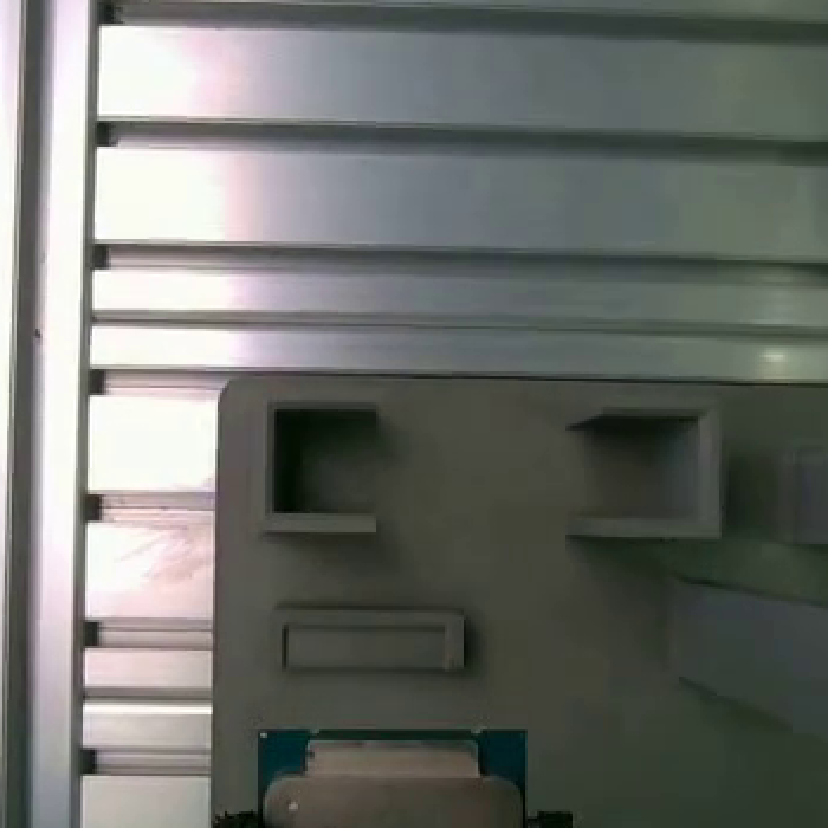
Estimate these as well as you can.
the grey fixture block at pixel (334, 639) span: 2 inches
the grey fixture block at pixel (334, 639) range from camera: 11 inches
